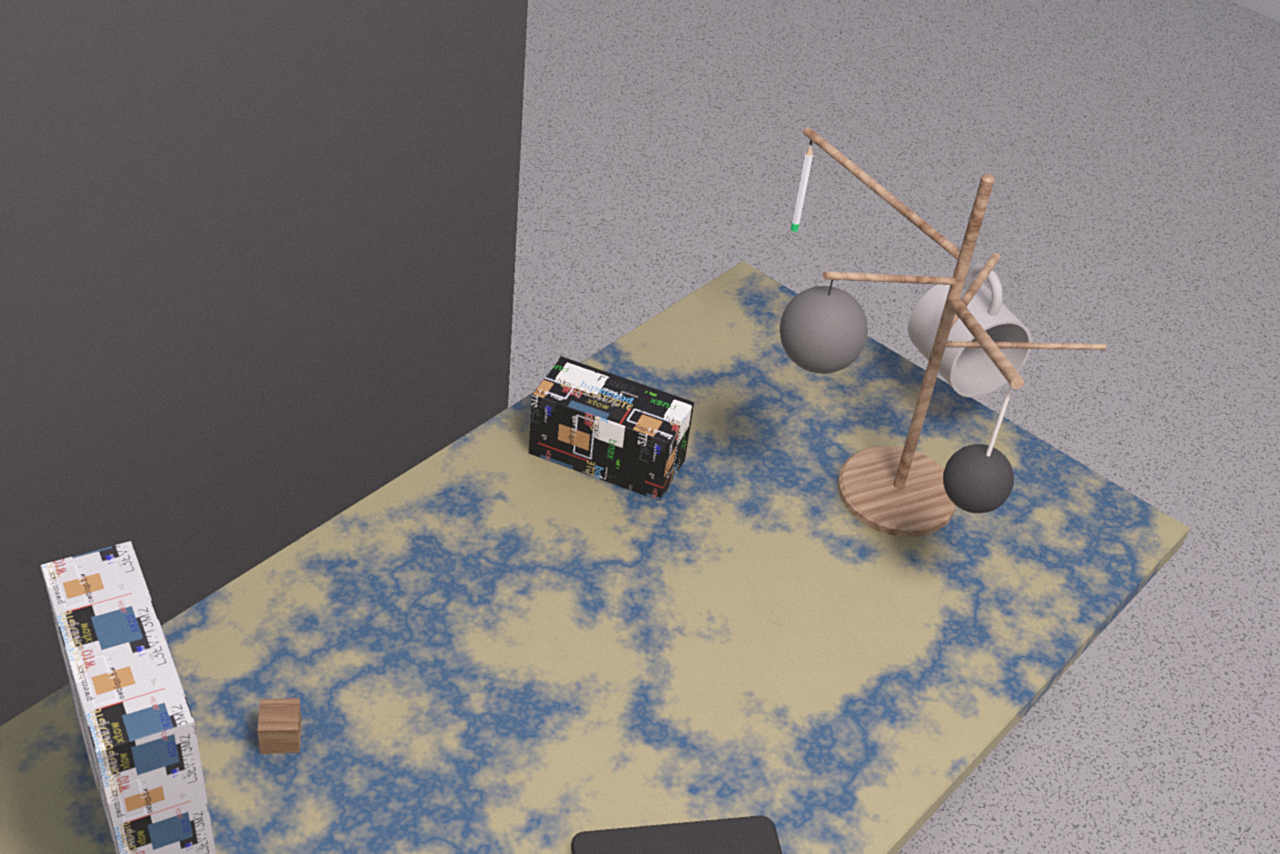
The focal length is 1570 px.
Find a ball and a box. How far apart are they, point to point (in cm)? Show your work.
Ball: at (978, 479), depth ~ 125.0 cm
Box: at (610, 427), depth ~ 142.6 cm
Offset across the image ~ 29.9 cm
Depth offset = 142.6 - 125.0 = 17.6 cm
Total distance = sqrt(offset across the image**2 + depth offset**2) = sqrt(29.9**2 + 17.6**2) = 34.7 cm
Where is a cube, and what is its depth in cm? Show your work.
Location: (279, 726)
Edges: (280, 699), (280, 752)
Apparent size = 752 - 699 = 53 px
Real size ~ 4.1 cm
Depth = focal length * real size / apparent size = 1570 * 4.1 / 53 = 121.5 cm
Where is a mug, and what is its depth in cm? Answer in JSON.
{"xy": [972, 361], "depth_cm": 154.2}
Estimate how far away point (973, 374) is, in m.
1.530
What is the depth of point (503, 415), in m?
1.527
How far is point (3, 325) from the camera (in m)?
1.479
